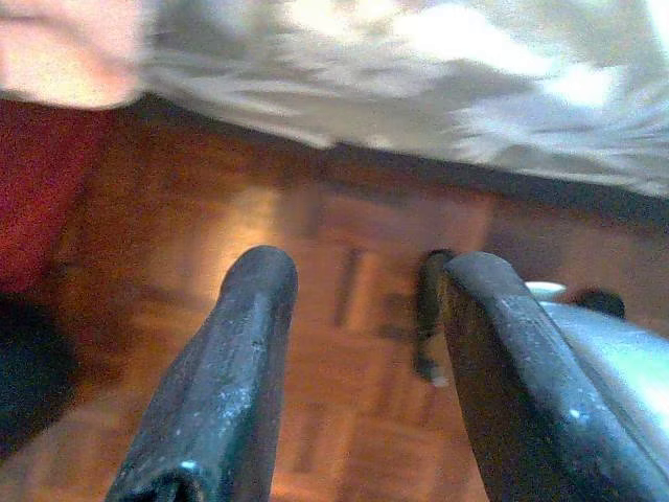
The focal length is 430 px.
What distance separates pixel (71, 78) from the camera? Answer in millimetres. 233 mm.
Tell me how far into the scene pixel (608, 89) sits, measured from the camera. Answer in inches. 9.7 in.
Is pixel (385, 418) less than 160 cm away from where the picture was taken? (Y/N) Y.
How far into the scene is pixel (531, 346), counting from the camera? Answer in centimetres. 6.3 cm.
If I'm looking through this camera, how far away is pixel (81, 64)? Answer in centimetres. 22.1 cm.
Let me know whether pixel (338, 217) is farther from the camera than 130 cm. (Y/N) N.
